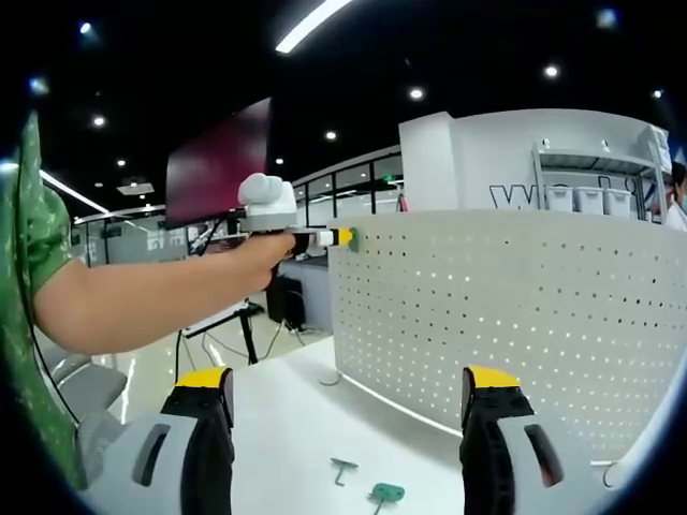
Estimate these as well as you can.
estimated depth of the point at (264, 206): 26.1 cm
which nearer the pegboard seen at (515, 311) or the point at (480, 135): The pegboard seen at (515, 311)
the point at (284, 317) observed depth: 258.9 cm
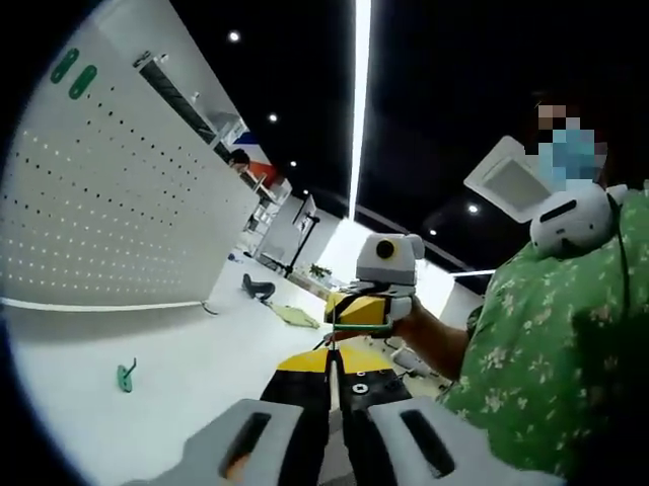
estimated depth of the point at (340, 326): 13.9 cm
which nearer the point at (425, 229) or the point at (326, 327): The point at (326, 327)
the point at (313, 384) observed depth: 6.9 cm
